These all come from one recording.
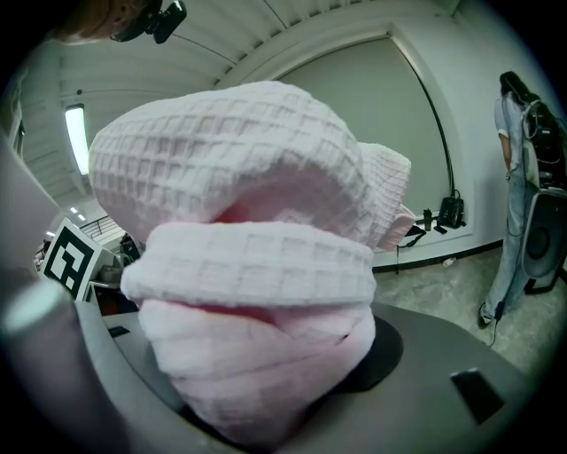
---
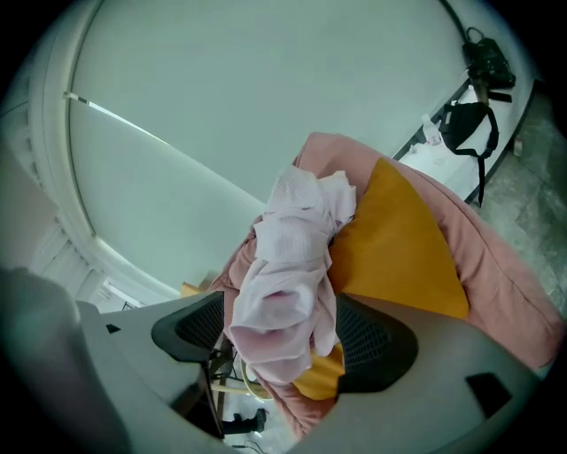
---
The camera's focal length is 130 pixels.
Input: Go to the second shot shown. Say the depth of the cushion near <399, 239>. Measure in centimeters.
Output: 15.2
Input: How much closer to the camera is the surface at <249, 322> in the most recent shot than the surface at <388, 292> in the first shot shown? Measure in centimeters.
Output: 90.2
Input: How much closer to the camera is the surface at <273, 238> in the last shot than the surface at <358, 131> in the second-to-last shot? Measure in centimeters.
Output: 92.8
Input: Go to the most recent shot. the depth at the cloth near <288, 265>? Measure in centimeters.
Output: 14.0
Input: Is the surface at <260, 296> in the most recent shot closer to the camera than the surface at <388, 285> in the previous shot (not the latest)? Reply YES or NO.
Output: YES
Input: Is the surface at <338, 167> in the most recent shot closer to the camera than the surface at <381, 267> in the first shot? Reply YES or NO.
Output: YES
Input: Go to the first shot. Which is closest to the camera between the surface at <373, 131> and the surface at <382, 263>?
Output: surface at <373, 131>
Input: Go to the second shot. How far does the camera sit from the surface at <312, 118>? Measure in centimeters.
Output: 42.2
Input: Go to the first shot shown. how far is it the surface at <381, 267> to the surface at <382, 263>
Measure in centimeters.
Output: 5.4
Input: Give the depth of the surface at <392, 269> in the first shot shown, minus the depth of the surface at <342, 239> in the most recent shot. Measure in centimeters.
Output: 97.6
